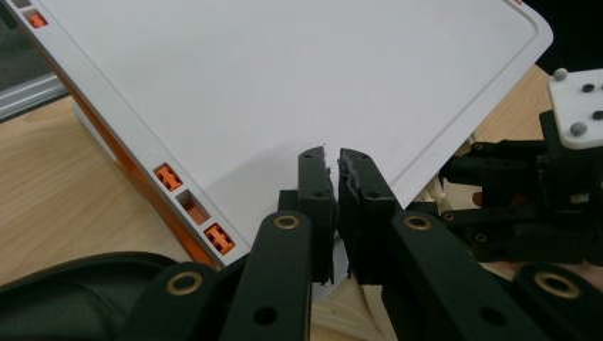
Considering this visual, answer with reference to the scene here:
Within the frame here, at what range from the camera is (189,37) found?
12.8 centimetres

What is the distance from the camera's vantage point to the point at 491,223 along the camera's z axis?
0.185 meters

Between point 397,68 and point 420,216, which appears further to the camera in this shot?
point 397,68

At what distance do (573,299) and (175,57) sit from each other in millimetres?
137

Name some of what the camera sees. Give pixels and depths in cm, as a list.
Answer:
- white box lid [285,70]: 13.2 cm

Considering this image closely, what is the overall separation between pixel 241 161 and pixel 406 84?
87 millimetres

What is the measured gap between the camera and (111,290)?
21.4cm

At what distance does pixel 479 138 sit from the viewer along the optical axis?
0.380m

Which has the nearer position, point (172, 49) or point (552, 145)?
point (172, 49)

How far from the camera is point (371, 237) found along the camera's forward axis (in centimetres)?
7.8

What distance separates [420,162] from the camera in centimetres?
12.6

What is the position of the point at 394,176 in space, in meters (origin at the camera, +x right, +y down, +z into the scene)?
(0.034, 0.003, 0.112)

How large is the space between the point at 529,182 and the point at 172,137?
20.9cm

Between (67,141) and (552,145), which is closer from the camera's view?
(552,145)

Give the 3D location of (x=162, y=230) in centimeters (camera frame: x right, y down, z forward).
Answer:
(-11.4, 5.1, 25.5)

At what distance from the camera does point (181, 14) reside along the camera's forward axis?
13.2cm

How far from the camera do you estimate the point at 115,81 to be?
0.368ft

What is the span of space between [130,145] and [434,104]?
0.128 metres
